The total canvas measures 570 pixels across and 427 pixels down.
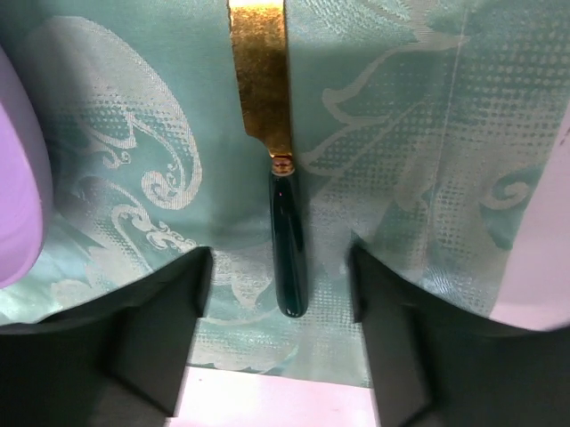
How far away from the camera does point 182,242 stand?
158 mm

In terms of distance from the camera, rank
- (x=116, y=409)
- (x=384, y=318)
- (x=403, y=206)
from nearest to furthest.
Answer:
(x=116, y=409) → (x=384, y=318) → (x=403, y=206)

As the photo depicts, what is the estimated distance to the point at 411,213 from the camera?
128 millimetres

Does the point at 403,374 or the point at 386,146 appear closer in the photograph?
the point at 403,374

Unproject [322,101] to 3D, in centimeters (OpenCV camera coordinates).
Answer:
(0.9, -3.4, 10.8)

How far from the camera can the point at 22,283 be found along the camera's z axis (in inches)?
7.79

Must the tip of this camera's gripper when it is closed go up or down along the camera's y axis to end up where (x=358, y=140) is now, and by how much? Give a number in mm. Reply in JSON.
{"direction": "up", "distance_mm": 42}

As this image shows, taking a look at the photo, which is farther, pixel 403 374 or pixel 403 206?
pixel 403 206

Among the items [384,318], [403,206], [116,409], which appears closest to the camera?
[116,409]

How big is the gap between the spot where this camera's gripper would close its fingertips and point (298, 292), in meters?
0.021

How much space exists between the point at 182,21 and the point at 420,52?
0.068 m

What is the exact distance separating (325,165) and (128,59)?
0.234 feet

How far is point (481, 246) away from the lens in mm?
134

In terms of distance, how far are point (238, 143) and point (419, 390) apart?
9.1cm

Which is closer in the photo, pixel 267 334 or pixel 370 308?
pixel 370 308

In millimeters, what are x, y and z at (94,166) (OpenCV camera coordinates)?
(-79, -18, 138)

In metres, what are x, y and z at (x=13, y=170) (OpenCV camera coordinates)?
(-0.116, -0.017, 0.144)

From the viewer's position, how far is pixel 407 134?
11.0cm

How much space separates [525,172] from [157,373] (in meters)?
0.128

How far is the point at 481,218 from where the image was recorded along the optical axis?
125mm

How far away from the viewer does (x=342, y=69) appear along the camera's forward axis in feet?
0.331

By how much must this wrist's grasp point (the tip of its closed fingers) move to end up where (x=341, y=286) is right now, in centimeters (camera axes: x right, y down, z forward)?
(2.8, 1.5, 1.1)

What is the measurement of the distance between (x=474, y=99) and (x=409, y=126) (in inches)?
0.76

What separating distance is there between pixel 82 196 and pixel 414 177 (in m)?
0.136

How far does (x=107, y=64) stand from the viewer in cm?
11.0

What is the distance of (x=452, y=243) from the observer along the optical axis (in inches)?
5.29

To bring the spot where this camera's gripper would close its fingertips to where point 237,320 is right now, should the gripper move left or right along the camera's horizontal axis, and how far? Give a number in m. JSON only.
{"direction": "left", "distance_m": 0.024}
